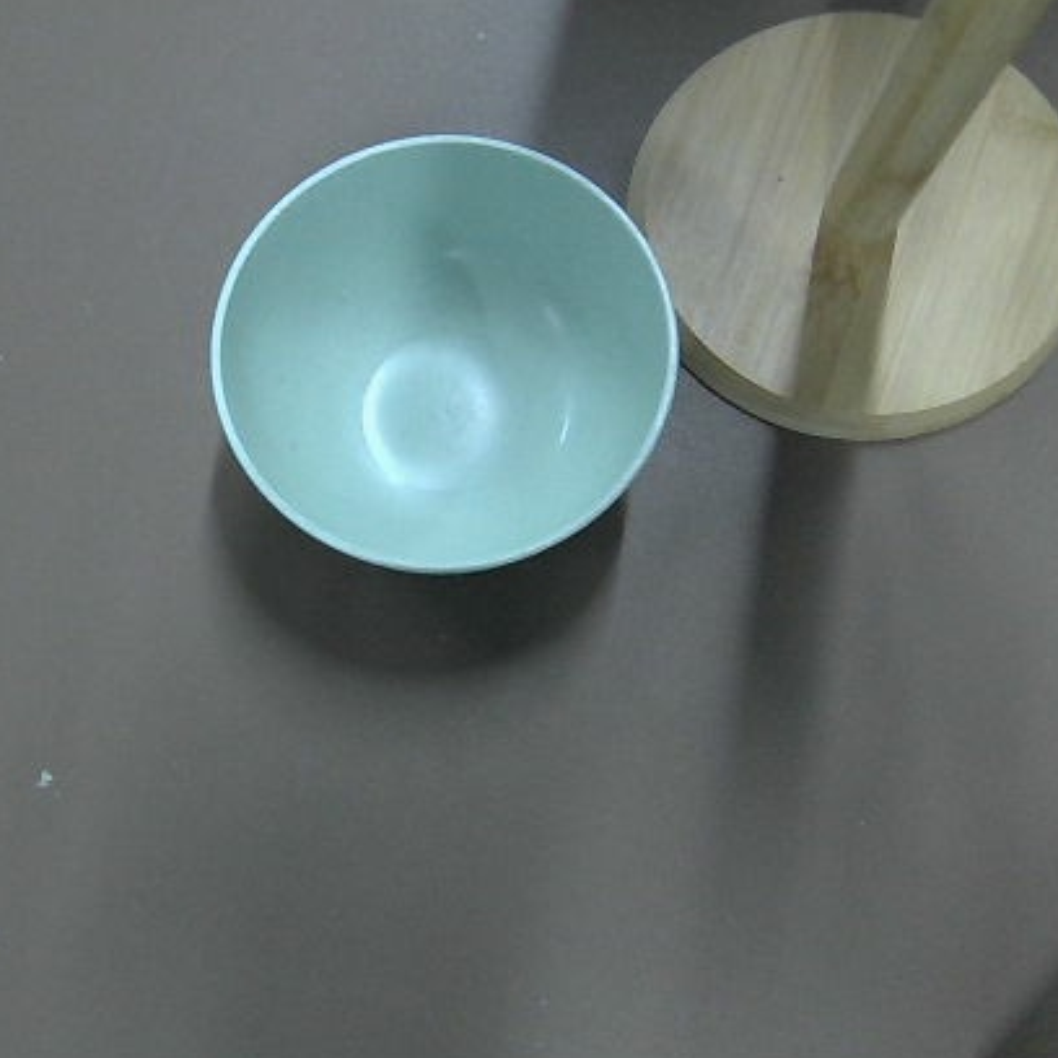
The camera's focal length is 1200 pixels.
object width the green bowl at (444,335) (centimetres): 13.3
depth of the green bowl at (444,335) (centimetres): 39.2
